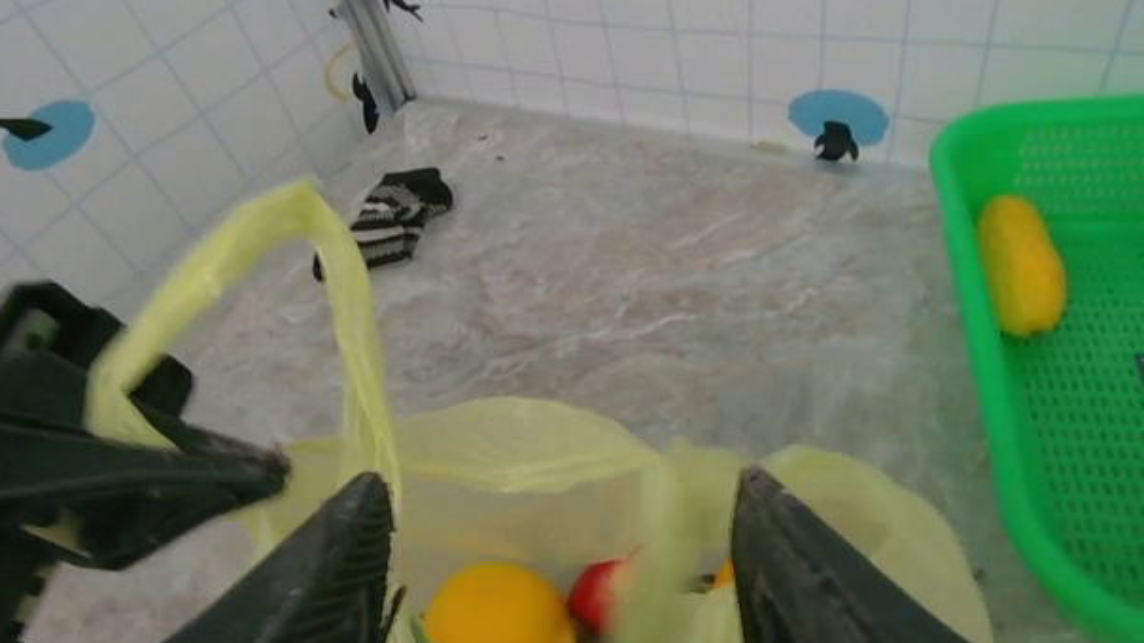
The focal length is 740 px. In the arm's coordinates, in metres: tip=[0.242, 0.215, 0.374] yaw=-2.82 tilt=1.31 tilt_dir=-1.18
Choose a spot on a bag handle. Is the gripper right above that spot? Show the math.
Bag handle: pixel (288, 212)
Going straight down, the gripper lands: below the picture
Offset right in the picture ≈ -0.087 m
Offset up in the picture ≈ 0.116 m
Picture right, in the arm's axes = (cos(yaw), sin(yaw)) = (cos(-2.82), sin(-2.82)) = (-0.949, -0.316)
Picture up, in the arm's axes = (-sin(yaw), cos(yaw)) = (0.316, -0.949)
Move = offset right × picture right + offset up × picture up = -0.087 × (-0.949, -0.316) + 0.116 × (0.316, -0.949) = (0.119, -0.083) m
Target = tip + move = (0.242, 0.215) + (0.119, -0.083) = (0.361, 0.132) m
Distance to move = √(0.119² + (-0.083)²) = 0.145 m
Lined up (within 0.02 m)? 0.145 ≥ 0.02, so no
